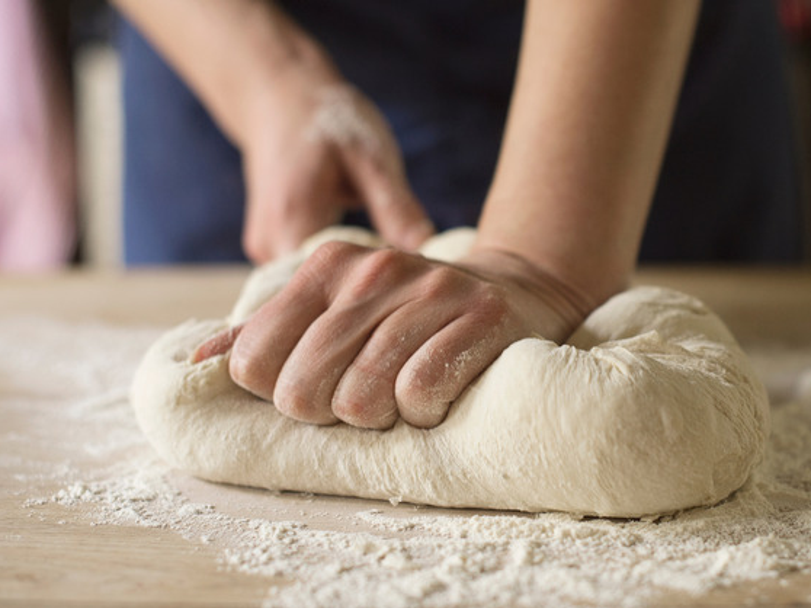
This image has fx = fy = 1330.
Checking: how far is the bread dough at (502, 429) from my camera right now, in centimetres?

I'd estimate 56.0 centimetres.

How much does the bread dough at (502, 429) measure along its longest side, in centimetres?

I'd put the bread dough at (502, 429) at 27.0 centimetres.

